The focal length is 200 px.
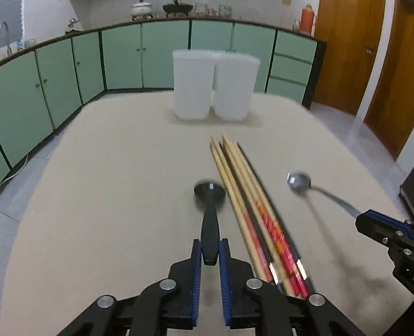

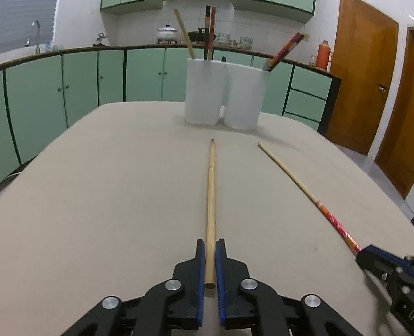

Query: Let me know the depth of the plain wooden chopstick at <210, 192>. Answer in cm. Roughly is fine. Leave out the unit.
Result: 19
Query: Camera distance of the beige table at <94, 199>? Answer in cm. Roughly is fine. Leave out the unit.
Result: 17
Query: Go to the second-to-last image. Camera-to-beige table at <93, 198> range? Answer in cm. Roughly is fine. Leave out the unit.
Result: 21
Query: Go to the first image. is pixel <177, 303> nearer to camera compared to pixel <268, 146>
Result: yes
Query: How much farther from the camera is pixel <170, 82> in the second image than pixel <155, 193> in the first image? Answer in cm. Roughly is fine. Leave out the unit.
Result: 166
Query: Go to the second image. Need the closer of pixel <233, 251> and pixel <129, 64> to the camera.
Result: pixel <233, 251>
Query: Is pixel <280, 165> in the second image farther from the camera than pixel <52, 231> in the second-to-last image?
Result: yes
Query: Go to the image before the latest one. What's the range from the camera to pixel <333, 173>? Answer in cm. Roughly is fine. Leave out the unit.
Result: 28
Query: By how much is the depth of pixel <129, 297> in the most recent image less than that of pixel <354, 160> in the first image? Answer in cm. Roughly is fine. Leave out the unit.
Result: 23
